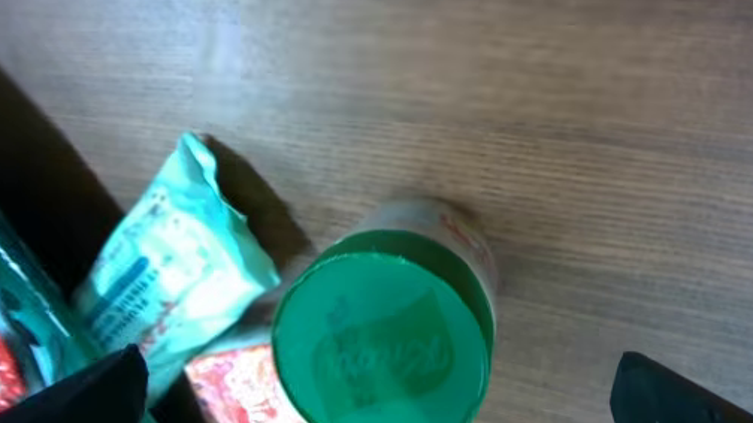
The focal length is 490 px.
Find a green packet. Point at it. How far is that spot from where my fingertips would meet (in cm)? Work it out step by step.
Where the fingertips would meet: pixel (378, 375), depth ≈ 9.5 cm
Green packet: pixel (183, 271), depth ≈ 22.0 cm
Ahead = object depth - fingertip depth = 22.0 - 9.5 = 12.5 cm
Right of the fingertips ≈ -8.9 cm
Down from the fingertips ≈ -0.1 cm
Total distance = √(ahead² + right² + down²) = √(12.5² + (-8.9)² + (-0.1)²) = 15.3 cm
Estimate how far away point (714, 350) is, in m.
0.198
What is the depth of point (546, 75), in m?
0.196
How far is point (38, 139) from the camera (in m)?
0.264
